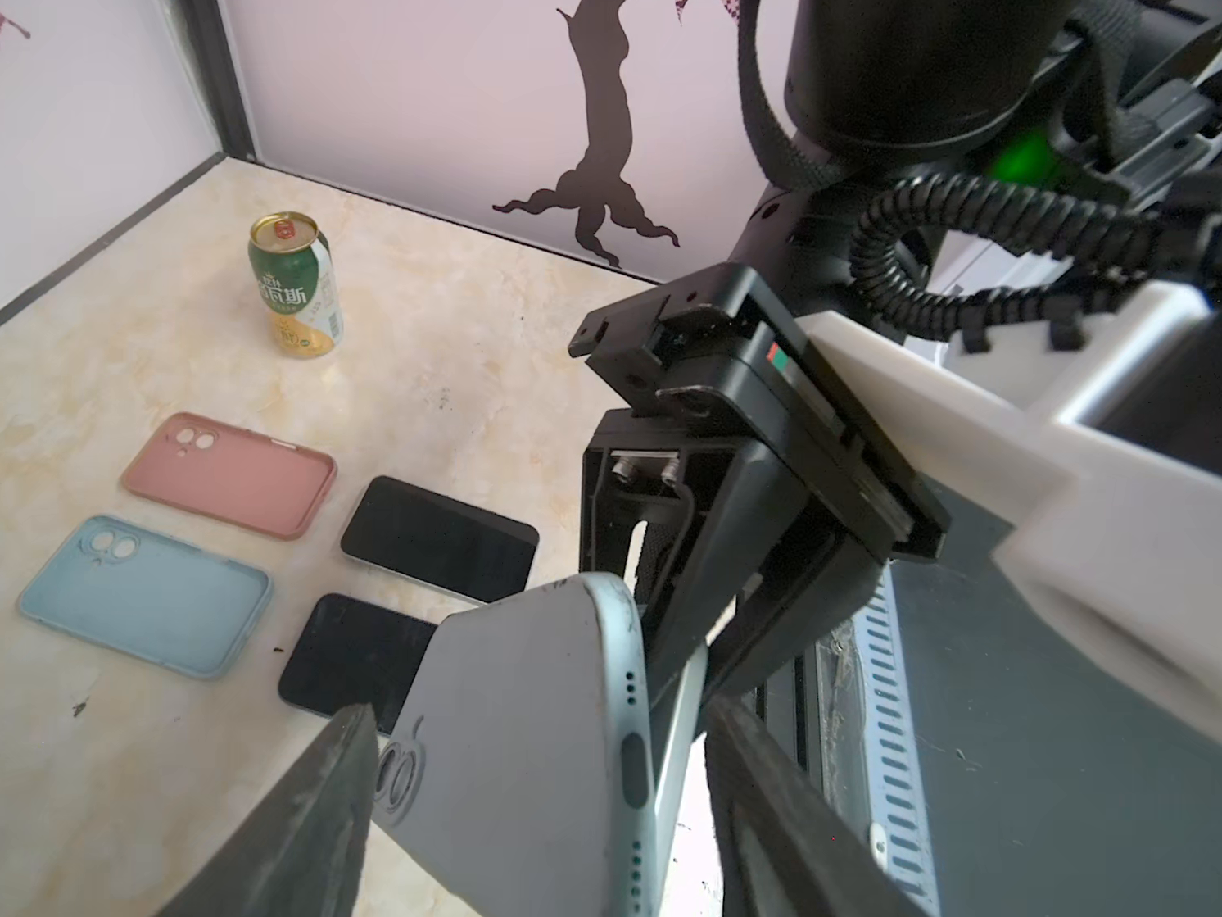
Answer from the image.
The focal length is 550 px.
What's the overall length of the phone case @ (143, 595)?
152 mm
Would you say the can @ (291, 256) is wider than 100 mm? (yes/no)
no
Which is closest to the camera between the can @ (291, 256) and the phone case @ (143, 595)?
the phone case
